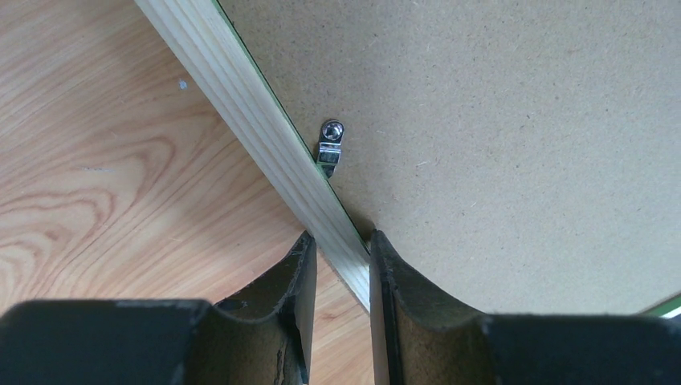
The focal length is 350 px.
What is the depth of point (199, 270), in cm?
15.0
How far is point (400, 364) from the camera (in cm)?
6.7
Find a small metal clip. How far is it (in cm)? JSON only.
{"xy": [332, 127], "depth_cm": 12.4}
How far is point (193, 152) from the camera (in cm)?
12.0
